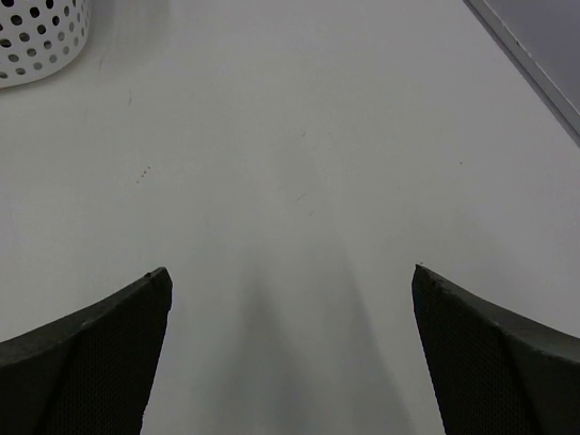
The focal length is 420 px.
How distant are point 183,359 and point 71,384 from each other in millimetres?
120

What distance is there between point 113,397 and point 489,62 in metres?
0.34

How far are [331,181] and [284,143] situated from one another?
0.141 feet

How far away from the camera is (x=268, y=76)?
0.31 meters

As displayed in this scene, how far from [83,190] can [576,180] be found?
12.10 inches

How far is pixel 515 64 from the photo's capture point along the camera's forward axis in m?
0.33

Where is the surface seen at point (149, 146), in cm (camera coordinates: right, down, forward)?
(-9.1, -4.6, 27.2)

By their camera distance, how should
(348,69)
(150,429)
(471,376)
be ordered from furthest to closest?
(348,69) → (150,429) → (471,376)

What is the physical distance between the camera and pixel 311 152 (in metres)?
0.27

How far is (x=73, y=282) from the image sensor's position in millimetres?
219

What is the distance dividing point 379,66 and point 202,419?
0.883ft

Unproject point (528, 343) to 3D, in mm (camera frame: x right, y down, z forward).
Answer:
(47, 25, 81)

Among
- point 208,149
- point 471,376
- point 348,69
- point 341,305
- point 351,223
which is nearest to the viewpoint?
point 471,376

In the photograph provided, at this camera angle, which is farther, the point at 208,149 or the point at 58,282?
the point at 208,149

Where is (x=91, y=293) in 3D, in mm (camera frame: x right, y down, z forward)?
(-103, 40, 216)

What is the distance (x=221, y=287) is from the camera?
0.718 feet

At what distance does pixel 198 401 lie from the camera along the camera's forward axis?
7.42 inches

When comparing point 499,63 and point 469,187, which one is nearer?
point 469,187

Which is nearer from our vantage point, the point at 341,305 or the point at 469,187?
the point at 341,305

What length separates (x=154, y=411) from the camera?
0.609 ft

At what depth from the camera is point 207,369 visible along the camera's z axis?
196 millimetres

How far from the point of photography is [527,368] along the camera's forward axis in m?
0.08

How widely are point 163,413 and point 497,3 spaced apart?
431 millimetres
